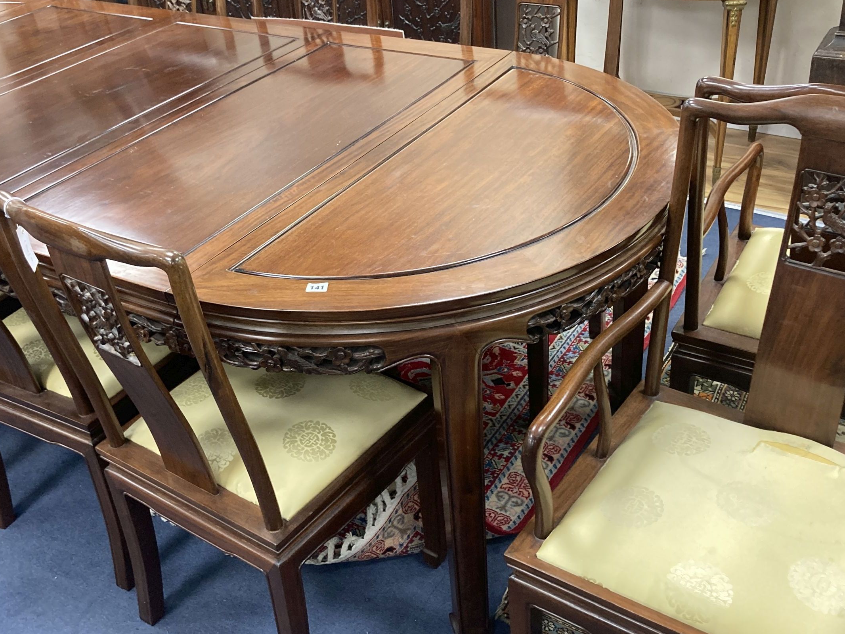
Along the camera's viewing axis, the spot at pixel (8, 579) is 241.1 cm out.
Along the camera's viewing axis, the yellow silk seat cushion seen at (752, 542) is 176.6 cm out.
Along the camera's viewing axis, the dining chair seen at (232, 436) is 186.7 cm out.
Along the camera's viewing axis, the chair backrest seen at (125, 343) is 183.7 cm out.
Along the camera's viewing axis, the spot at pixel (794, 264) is 186.9 cm out.
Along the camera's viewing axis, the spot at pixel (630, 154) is 218.3 cm out.
